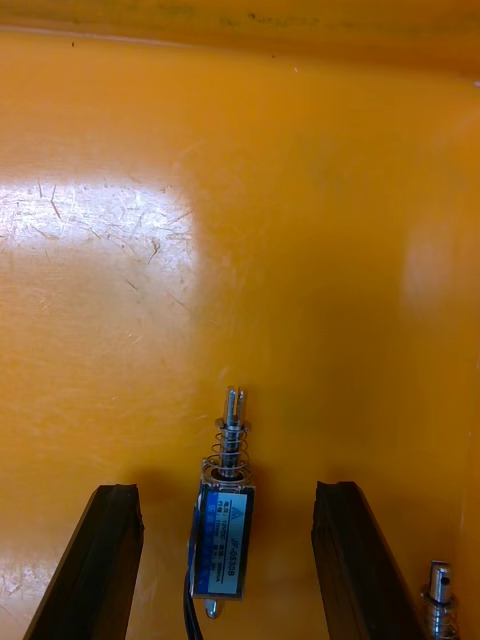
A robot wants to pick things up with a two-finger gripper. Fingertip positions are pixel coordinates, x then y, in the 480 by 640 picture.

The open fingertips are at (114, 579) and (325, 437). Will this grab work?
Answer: Yes

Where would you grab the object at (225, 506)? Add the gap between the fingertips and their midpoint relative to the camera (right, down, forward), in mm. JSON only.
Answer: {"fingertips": [[154, 477], [290, 491]], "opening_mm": 38, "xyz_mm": [-2, 49, 110]}

